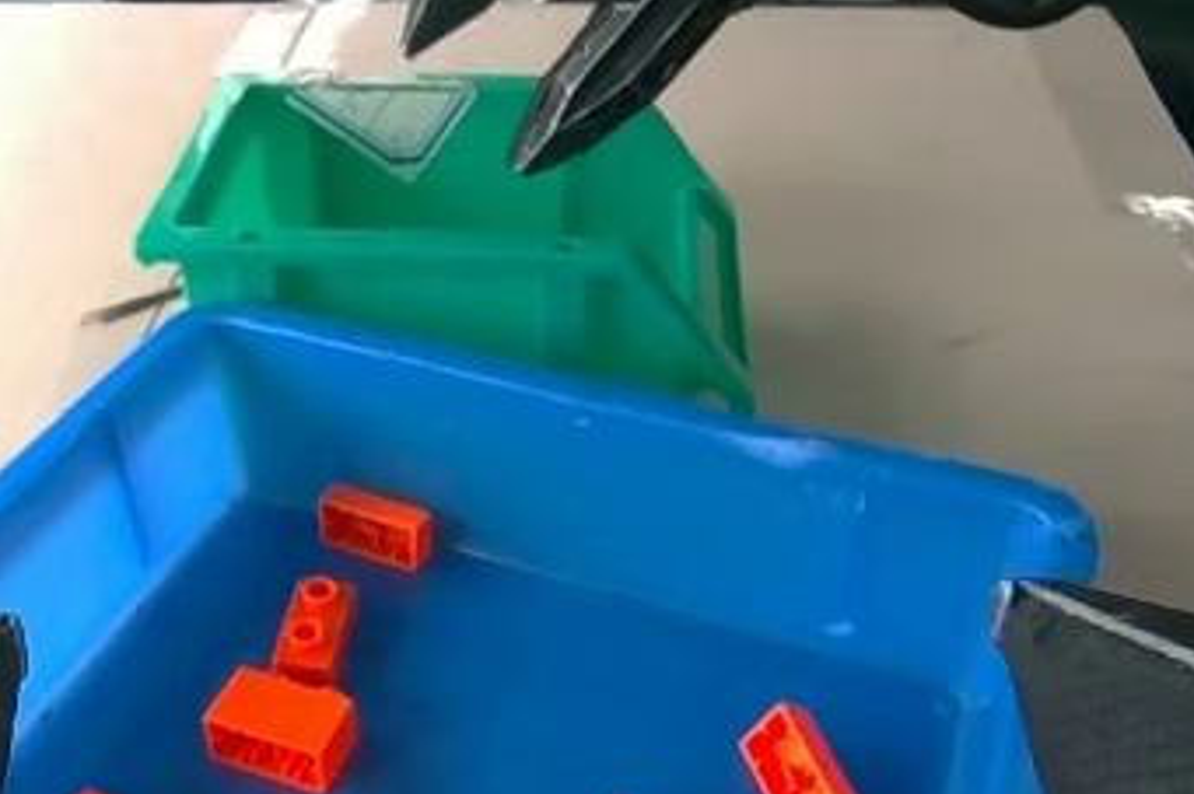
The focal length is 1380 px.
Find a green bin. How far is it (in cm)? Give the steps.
Position in the image: (355, 197)
Edge pixels: (184, 156), (737, 263)
Apparent size = √((737 - 184)² + (263 - 156)²) = 563 px
Actual size ≈ 16.6 cm
Depth = focal length · actual size / apparent size = 1380 · 16.6 / 563 = 40.7 cm
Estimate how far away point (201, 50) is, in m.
0.624
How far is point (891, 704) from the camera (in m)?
0.305
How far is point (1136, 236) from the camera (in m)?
0.462
